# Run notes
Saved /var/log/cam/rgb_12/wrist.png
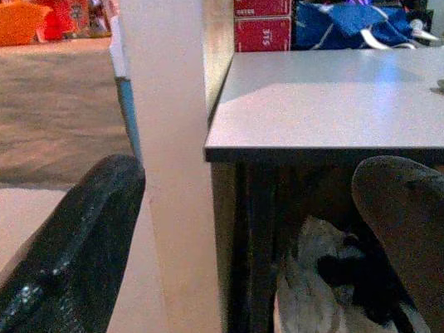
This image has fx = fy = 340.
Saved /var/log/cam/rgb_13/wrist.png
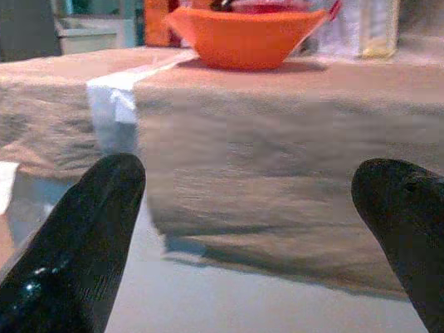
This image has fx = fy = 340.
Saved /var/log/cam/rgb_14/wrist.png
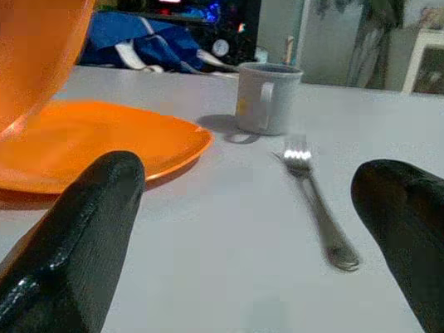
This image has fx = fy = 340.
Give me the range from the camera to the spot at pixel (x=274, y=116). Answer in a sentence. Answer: From where the picture was taken, the spot at pixel (x=274, y=116) is about 40.4 cm away.
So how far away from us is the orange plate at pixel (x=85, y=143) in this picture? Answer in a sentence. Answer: The distance from the camera to the orange plate at pixel (x=85, y=143) is 35.2 cm.
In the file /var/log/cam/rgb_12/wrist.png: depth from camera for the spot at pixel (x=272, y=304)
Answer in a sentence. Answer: The depth of the spot at pixel (x=272, y=304) is 69.6 cm.
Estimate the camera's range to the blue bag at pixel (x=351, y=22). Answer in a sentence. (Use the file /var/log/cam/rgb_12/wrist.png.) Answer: Relative to the camera, the blue bag at pixel (x=351, y=22) sits at a depth of 95.6 cm.
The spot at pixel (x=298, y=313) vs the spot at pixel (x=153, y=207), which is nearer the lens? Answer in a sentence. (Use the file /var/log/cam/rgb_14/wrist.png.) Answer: Of the spot at pixel (x=298, y=313) and the spot at pixel (x=153, y=207), the camera is closer to the spot at pixel (x=298, y=313).
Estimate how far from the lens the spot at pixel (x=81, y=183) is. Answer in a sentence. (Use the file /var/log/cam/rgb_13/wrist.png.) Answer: The estimated depth of the spot at pixel (x=81, y=183) from the camera is 7.7 cm.
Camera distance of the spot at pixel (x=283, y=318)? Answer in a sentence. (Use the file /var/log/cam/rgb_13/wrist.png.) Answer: Measured from the camera, the spot at pixel (x=283, y=318) is 36.8 cm away.
